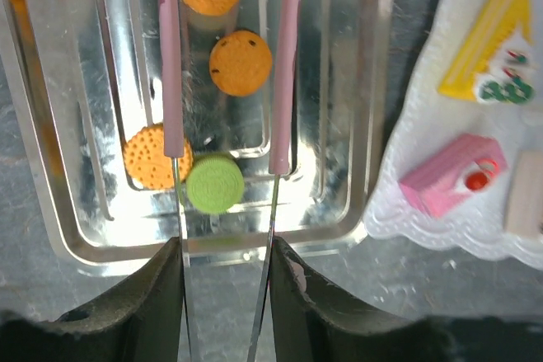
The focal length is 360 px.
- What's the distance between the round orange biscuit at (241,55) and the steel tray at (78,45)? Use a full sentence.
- The Euclidean distance from the round orange biscuit at (241,55) to the steel tray at (78,45) measures 11cm.
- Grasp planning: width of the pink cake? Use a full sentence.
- Width-wise, the pink cake comes in at 4cm.
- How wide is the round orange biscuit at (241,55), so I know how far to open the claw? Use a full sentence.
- To fit around the round orange biscuit at (241,55), the fingers should spread 4cm.
